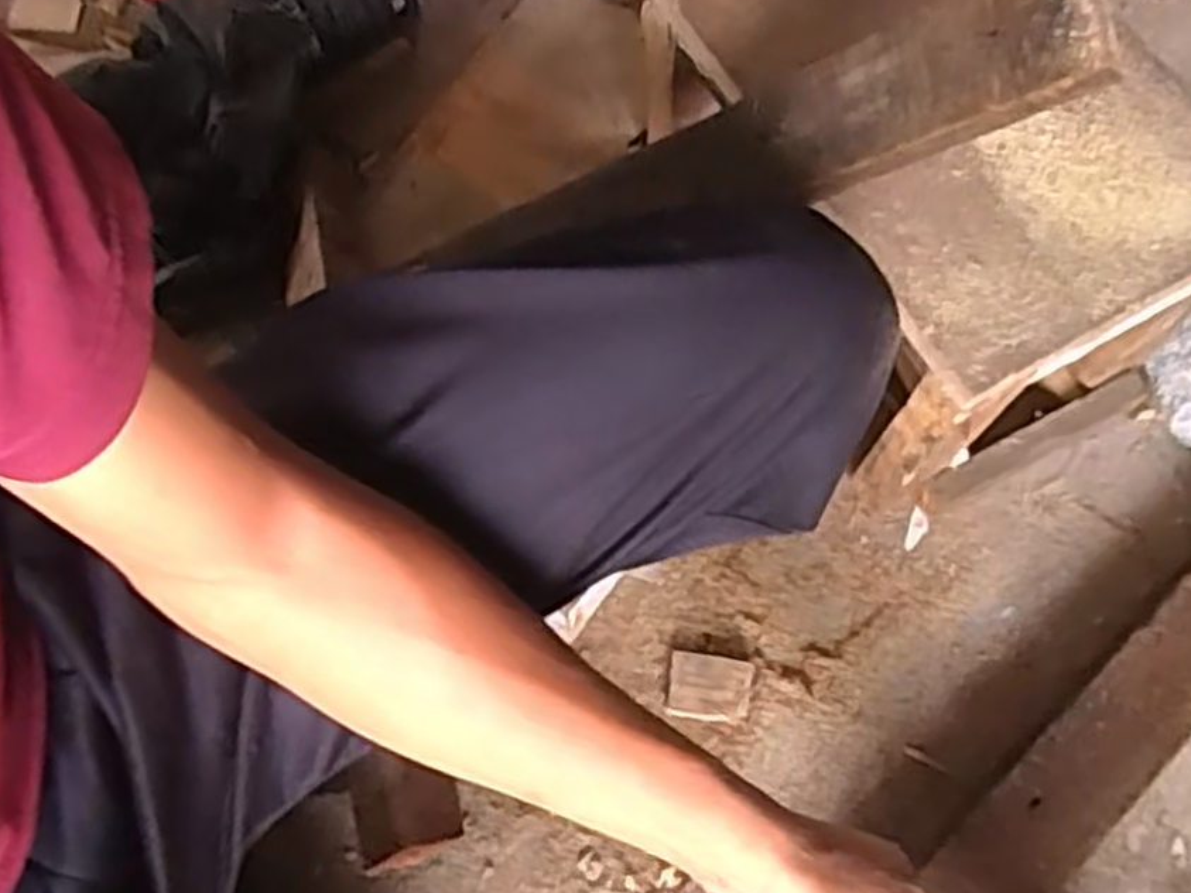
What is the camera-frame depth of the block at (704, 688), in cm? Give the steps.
Edge pixels: (666, 683), (752, 694)
Real size parallel to the image plane ~ 5.7 cm
Size in pixels = sqrt((752 - 666)**2 + (694 - 683)**2) = 87 px
Focal length ~ 1080 px
Distance from the camera = focal length * real size / size in pixels = 1080 * 5.7 / 87 = 70.8 cm
